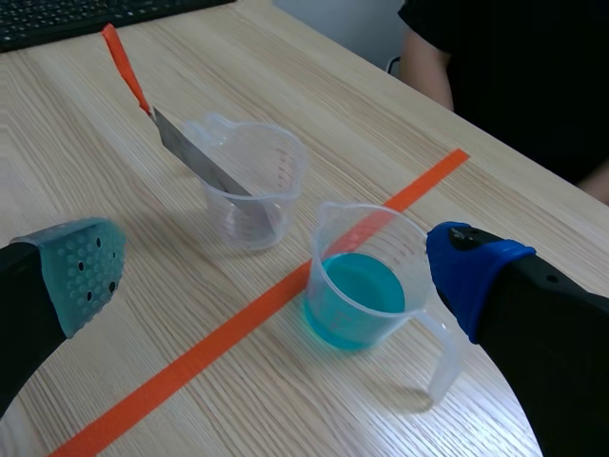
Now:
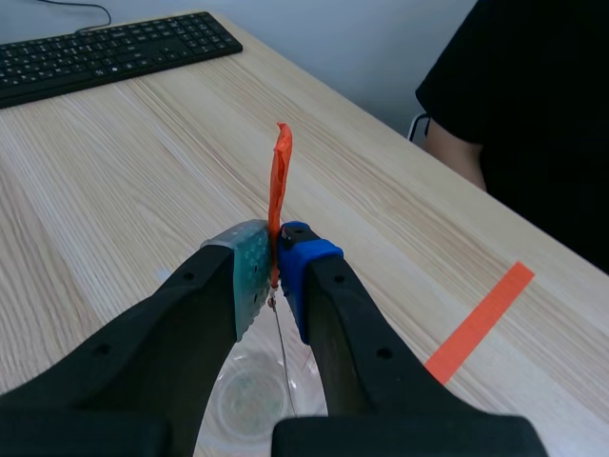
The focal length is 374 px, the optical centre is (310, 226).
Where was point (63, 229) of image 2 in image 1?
[106, 126]
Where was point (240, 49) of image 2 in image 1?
[234, 0]
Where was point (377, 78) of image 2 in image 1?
[357, 27]
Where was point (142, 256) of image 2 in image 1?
hidden
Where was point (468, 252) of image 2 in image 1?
[419, 141]
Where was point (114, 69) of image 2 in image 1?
[130, 13]
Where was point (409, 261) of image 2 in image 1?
[372, 146]
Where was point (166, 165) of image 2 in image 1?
[180, 84]
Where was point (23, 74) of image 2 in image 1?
[57, 18]
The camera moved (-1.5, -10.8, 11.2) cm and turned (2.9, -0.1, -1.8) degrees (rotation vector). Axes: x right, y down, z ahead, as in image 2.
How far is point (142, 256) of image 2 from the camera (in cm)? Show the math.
Same point in image 1: hidden, so can't triangulate
Depth ≈ 32.7 cm
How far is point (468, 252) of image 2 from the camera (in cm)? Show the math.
Same point in image 1: (419, 141)
Lens distortion: small
With the camera's turn undone = (419, 141) rotated by (-2.9, 0.1, 1.8) degrees = (421, 164)
Shift in y = 164 − 252 = -88 px
Pixels from centre = 164 − 226 = -62 px
Depth = (focal length × move down − pixels from centre × move ahead) ÷ shift = (374 × (-10.8) − (-62) × 11.2) ÷ (-88) = (-4039.2 − (-694.4)) ÷ (-88) = -3344.8 ÷ (-88) = 38.0 cm
